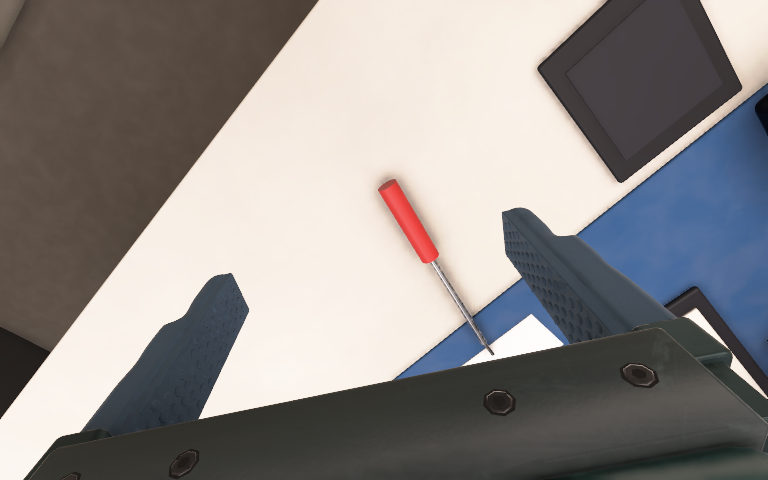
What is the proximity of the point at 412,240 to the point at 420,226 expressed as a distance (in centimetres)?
1.4

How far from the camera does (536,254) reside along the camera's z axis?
0.114m

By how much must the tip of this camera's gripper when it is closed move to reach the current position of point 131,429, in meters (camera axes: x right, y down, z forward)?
(-0.053, 0.035, -0.066)

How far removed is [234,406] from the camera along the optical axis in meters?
0.423

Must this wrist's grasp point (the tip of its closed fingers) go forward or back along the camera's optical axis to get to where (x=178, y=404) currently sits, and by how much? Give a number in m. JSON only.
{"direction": "back", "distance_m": 0.049}

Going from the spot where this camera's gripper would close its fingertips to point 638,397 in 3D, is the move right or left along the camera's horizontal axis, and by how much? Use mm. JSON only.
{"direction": "right", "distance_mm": 41}

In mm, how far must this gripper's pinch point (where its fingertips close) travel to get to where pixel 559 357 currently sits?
99

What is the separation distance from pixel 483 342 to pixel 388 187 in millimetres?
197

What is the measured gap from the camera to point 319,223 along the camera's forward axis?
12.99 inches

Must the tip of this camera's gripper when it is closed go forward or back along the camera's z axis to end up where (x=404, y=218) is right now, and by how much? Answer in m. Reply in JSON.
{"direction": "forward", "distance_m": 0.160}

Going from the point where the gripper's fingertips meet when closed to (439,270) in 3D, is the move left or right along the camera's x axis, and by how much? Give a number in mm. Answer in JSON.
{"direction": "right", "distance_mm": 57}

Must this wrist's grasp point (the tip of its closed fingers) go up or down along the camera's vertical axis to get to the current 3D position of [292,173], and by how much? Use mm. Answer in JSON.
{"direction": "up", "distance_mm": 65}

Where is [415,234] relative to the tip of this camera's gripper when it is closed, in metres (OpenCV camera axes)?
(0.033, -0.014, 0.167)

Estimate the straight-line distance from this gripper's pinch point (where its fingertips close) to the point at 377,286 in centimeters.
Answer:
21.2

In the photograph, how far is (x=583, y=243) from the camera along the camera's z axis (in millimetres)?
111

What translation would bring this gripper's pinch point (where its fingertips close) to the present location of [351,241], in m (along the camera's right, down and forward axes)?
(-0.024, -0.008, 0.187)

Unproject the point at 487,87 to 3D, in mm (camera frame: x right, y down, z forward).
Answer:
(80, -118, 287)

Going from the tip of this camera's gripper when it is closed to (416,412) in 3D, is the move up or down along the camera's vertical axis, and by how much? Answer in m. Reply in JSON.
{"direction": "down", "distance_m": 0.017}

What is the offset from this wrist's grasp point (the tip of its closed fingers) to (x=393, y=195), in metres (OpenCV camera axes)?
(0.014, -0.046, 0.151)
